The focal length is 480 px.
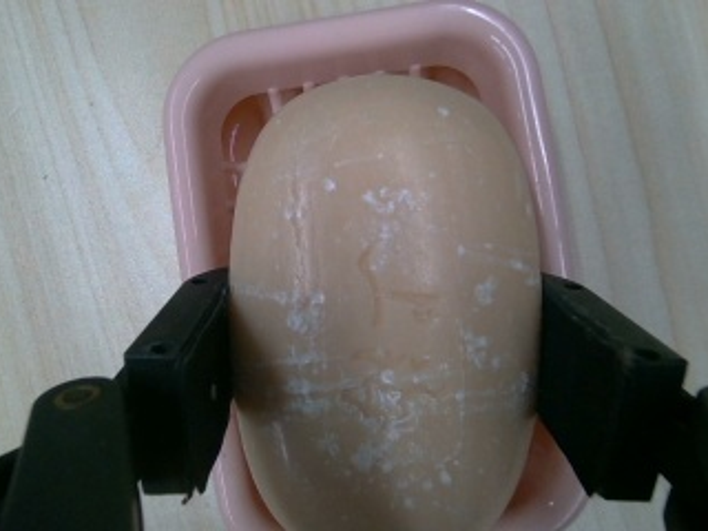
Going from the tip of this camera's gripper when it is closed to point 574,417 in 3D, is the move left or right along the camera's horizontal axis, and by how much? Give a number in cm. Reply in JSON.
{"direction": "right", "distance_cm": 3.1}

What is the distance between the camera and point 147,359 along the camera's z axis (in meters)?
0.06

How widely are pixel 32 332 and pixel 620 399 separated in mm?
151

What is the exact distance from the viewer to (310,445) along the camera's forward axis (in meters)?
0.07

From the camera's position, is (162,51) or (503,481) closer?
(503,481)

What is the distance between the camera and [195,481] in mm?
71

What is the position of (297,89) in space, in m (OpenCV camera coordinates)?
(-0.013, -0.041, 0.112)

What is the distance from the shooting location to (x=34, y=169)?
138 mm

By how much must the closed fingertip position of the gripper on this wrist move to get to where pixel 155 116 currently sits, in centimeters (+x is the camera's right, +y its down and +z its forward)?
(-6.2, -5.0, 2.6)

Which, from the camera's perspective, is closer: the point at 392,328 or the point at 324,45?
the point at 392,328

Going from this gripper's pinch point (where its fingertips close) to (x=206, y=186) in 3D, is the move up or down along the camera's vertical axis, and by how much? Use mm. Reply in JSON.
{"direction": "up", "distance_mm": 24}

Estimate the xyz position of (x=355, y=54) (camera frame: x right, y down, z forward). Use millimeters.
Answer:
(0, -48, 108)

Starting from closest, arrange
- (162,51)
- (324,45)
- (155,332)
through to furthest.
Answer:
1. (155,332)
2. (324,45)
3. (162,51)

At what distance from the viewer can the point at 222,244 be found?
11.0 centimetres

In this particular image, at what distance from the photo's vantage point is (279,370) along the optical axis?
7.6cm

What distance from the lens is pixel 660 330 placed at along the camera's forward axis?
0.464 feet

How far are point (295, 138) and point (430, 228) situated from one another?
1.04 inches

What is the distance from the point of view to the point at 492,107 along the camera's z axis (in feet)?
0.36

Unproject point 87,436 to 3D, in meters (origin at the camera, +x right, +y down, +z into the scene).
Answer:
(-0.032, 0.021, 0.056)

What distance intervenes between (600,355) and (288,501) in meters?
0.05

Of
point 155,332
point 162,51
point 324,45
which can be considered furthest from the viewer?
point 162,51

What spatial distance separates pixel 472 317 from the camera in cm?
7.5

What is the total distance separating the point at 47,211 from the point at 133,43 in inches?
2.21

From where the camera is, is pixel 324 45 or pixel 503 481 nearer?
pixel 503 481

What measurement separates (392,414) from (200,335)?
0.102 ft

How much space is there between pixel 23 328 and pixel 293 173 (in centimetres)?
11.4

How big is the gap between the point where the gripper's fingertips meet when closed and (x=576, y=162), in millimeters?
75
